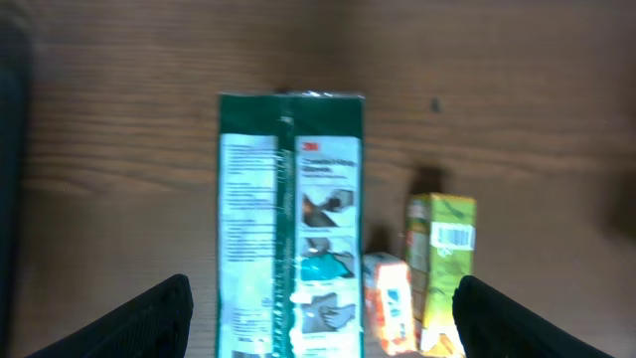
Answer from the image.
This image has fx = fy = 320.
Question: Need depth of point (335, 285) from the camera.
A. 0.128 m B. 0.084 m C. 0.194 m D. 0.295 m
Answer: D.

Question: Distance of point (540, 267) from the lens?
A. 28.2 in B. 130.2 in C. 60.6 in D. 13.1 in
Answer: D.

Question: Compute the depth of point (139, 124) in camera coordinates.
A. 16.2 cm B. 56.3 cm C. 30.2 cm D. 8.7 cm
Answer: C.

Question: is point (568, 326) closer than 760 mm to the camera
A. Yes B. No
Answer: A.

